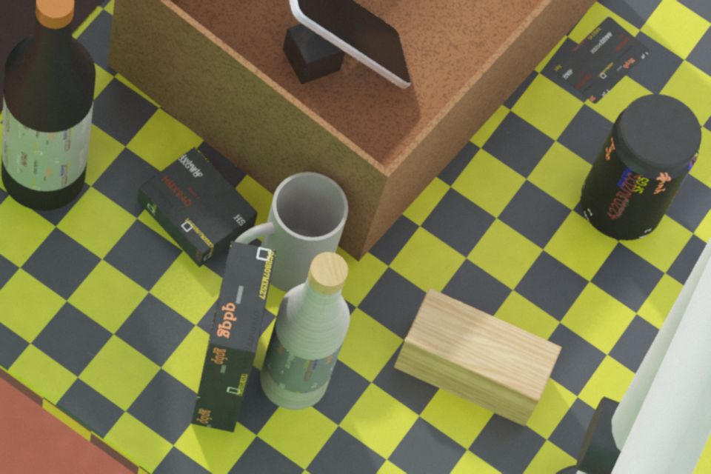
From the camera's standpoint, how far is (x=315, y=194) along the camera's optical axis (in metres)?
2.153

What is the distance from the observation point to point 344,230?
219.1 centimetres

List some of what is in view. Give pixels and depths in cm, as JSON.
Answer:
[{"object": "cube", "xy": [311, 54], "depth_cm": 225.3}, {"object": "box", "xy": [233, 336], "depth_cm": 197.2}]

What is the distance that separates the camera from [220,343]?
77.48 inches

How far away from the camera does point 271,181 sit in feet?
7.274

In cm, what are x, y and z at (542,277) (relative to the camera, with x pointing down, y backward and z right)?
(3.7, -223.8, 17.1)

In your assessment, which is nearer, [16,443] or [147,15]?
[147,15]

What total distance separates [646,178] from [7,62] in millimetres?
565

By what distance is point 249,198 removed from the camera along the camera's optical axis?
2.229m

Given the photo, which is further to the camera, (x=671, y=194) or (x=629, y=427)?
(x=671, y=194)

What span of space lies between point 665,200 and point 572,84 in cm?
18.9

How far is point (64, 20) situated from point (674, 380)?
61.0 cm

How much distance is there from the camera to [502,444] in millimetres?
2161

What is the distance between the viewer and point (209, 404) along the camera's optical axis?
2.080 m

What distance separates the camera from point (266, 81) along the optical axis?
6.853 feet

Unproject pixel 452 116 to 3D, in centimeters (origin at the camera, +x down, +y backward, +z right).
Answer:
(-10.5, -213.1, 8.4)

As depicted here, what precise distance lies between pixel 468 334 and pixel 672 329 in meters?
0.336

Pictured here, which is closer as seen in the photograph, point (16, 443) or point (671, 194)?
point (671, 194)
